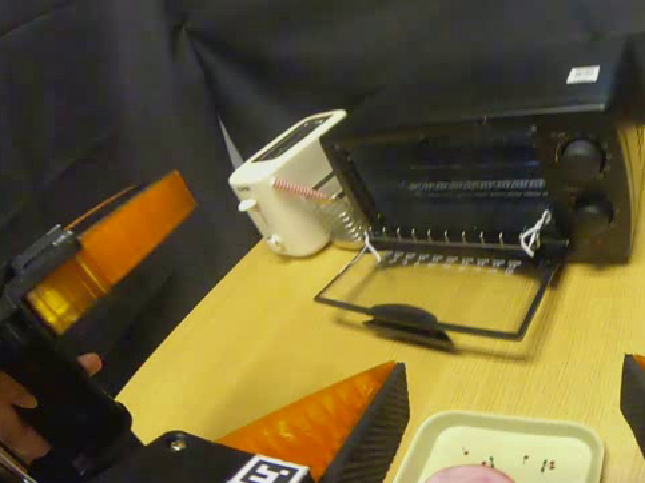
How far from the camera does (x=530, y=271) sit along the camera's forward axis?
0.378 meters

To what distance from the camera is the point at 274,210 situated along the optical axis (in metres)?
0.647

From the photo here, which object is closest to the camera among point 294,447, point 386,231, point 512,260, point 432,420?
point 294,447

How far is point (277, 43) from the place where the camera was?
31.51 inches

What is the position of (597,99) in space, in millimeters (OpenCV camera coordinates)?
(215, -132, 271)

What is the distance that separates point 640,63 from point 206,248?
122.4cm

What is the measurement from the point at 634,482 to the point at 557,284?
0.791 feet

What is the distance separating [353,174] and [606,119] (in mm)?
318

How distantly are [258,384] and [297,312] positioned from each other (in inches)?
5.16

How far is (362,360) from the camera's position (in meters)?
0.439

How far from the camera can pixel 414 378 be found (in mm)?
384

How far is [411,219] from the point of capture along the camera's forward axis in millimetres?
531

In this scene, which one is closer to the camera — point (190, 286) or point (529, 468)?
point (529, 468)

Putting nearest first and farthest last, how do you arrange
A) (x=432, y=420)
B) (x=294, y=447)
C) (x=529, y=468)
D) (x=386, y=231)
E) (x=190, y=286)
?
(x=294, y=447)
(x=529, y=468)
(x=432, y=420)
(x=386, y=231)
(x=190, y=286)

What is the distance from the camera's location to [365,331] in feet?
1.560

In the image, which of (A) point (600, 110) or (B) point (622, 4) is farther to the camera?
(B) point (622, 4)

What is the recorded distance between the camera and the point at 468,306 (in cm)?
40.3

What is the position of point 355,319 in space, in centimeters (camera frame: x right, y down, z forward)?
(3.5, 10.4, 50.4)

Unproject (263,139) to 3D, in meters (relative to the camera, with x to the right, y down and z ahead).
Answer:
(-0.152, -0.262, 0.994)

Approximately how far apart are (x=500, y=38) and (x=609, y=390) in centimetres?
53.8

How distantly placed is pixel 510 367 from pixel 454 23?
0.540 metres

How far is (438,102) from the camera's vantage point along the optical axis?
1.419 ft

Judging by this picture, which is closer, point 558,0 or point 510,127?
point 510,127
